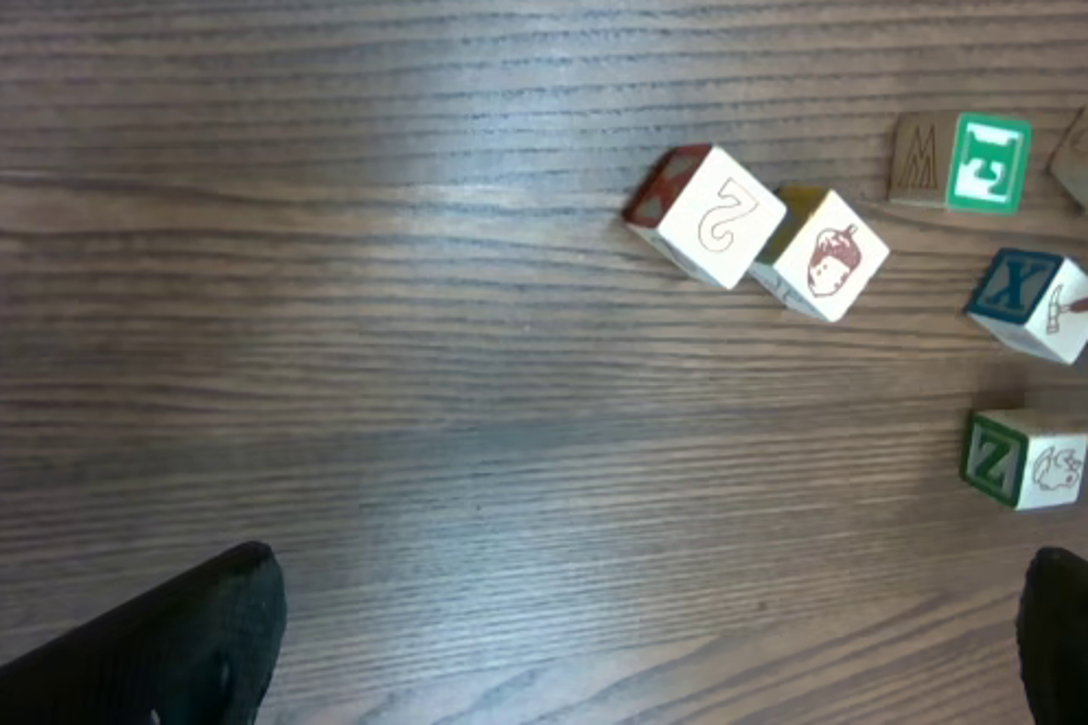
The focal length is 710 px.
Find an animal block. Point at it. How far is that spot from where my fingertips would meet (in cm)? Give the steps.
Where the fingertips would meet: pixel (633, 583), depth ≈ 9.5 cm
Animal block: pixel (705, 213), depth ≈ 19.9 cm
Ahead = object depth − fingertip depth = 19.9 − 9.5 = 10.4 cm
Right of the fingertips ≈ 1.9 cm
Down from the fingertips ≈ -6.7 cm
Total distance = √(ahead² + right² + down²) = √(10.4² + 1.9² + (-6.7)²) = 12.5 cm
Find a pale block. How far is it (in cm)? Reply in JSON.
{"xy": [1040, 305], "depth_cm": 24.8}
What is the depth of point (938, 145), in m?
0.229
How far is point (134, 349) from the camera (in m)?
0.187
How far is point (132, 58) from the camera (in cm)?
17.4
